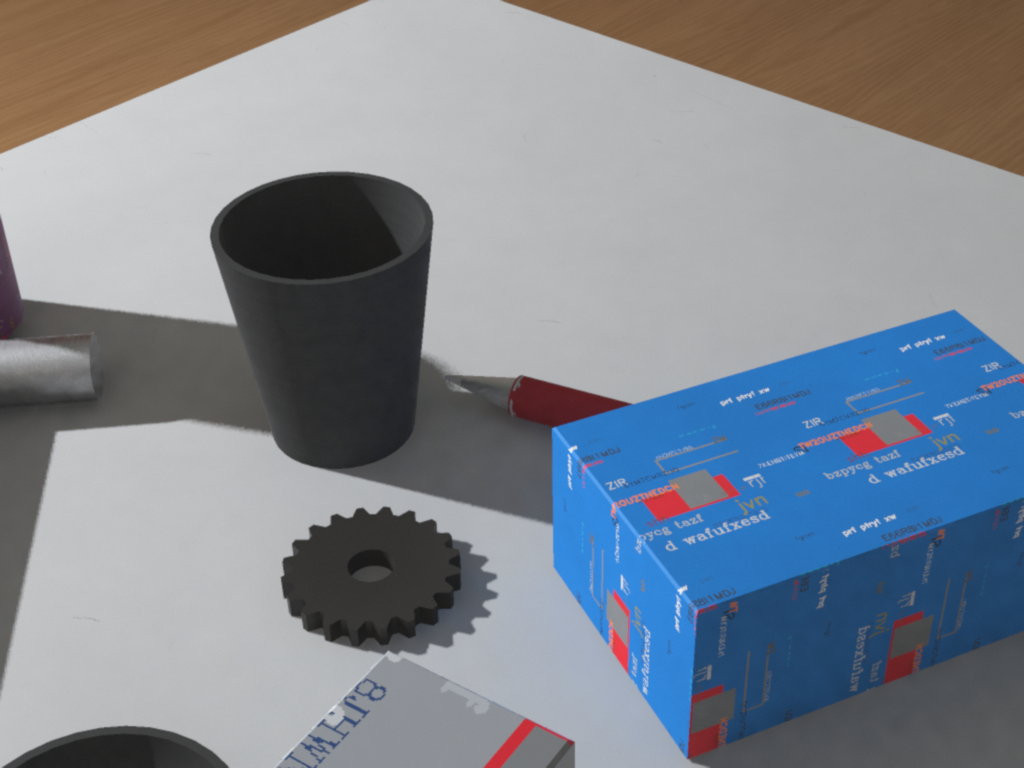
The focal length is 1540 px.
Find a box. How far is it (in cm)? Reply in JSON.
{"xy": [800, 526], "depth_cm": 45.6}
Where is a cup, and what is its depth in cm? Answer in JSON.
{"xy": [332, 329], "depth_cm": 53.3}
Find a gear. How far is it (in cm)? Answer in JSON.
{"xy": [381, 601], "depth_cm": 51.2}
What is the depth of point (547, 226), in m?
0.722
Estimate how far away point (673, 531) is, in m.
0.456
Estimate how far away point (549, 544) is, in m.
0.544
